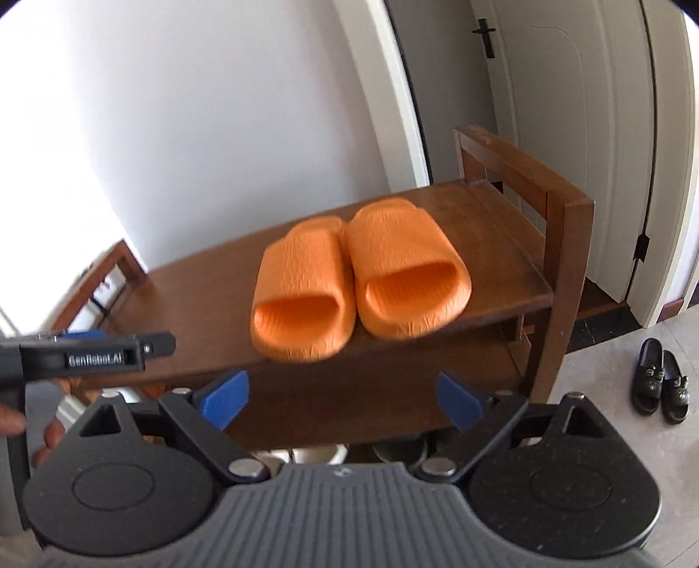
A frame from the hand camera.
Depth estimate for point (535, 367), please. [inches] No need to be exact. 14 inches.
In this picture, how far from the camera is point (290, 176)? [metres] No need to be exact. 0.57 metres.
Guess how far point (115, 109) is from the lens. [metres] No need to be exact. 0.46 metres.
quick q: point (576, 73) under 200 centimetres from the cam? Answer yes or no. Yes.
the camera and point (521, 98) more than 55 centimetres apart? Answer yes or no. Yes.
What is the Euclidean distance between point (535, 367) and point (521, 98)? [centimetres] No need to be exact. 120 centimetres.
